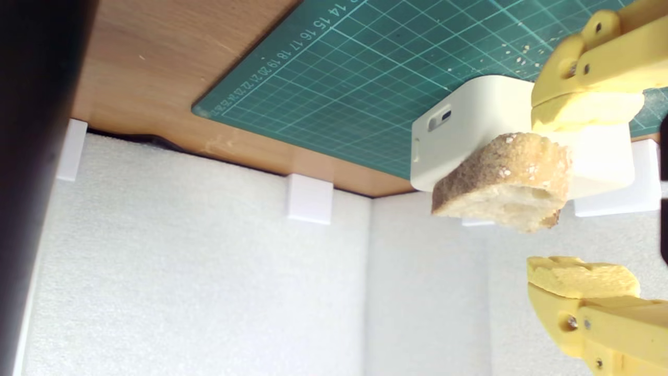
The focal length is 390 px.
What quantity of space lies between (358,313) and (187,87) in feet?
1.426

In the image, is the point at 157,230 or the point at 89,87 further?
the point at 157,230

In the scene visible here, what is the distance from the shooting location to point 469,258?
497 mm

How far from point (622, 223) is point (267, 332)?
1.370 feet

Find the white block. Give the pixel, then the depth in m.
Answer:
(470, 136), 0.265 m

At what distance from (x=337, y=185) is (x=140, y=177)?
274mm

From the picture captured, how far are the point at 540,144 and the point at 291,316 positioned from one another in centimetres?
42.4

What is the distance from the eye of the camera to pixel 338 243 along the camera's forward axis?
2.011 feet

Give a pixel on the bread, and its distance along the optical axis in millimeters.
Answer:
(504, 183), 221 millimeters

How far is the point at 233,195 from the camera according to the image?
520 millimetres

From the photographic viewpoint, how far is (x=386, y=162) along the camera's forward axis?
18.12 inches

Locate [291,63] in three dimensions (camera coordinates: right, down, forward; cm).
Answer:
(-2.2, -9.2, 27.6)

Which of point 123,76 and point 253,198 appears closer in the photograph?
point 123,76

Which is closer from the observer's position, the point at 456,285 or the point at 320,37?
the point at 320,37

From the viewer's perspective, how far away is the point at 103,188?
0.433 m

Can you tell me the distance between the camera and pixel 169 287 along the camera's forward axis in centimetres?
46.3

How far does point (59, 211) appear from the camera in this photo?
15.96 inches

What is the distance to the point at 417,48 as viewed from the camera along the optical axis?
0.801ft

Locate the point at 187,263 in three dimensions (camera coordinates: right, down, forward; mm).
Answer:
(-163, 82, 477)
